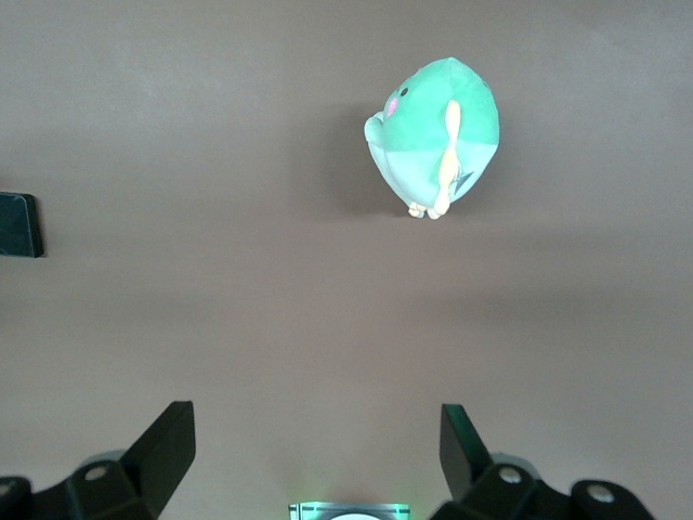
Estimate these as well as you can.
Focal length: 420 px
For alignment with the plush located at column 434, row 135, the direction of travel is right.
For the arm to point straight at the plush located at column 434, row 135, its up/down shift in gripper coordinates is 0.141 meters up.
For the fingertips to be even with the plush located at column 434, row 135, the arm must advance 0.195 meters.
